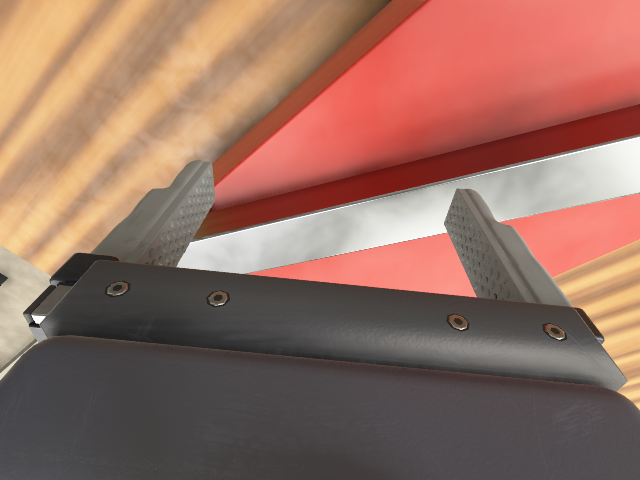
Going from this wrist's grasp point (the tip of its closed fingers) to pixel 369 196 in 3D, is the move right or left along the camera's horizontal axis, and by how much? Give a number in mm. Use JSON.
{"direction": "right", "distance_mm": 22}

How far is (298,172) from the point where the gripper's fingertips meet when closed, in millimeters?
72

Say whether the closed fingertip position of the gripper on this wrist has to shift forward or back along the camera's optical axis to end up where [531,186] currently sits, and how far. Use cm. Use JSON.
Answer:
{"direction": "forward", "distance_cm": 2.4}

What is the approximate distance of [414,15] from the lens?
6.86 inches

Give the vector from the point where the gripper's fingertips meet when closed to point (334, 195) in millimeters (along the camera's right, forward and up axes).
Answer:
(3, 49, 6)

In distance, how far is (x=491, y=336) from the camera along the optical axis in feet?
0.231

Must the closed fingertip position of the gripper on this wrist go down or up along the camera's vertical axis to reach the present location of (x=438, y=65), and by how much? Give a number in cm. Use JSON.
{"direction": "up", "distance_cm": 7.3}

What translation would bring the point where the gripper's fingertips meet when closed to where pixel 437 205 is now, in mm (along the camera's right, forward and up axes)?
(61, 34, -2)

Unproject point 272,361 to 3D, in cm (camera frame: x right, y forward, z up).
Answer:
(-0.8, 6.1, -2.1)

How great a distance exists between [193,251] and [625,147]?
0.808 feet

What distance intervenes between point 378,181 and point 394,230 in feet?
0.102

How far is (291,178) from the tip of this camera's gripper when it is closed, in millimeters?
75

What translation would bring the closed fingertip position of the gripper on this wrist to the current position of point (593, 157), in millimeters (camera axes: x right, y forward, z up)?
(133, 13, 20)

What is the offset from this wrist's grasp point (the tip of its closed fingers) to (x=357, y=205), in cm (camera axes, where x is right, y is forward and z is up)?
(1.6, 3.6, -0.2)

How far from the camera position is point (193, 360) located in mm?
59

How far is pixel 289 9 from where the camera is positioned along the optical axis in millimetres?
276

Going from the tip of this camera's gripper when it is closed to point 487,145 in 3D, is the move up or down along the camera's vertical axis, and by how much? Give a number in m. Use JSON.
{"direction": "up", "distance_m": 0.034}

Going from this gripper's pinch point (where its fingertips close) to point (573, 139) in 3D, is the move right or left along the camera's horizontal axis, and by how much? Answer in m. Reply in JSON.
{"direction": "right", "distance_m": 0.128}

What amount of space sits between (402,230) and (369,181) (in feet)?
0.119

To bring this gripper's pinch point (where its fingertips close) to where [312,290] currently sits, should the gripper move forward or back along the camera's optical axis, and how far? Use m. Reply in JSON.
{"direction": "back", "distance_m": 0.086}
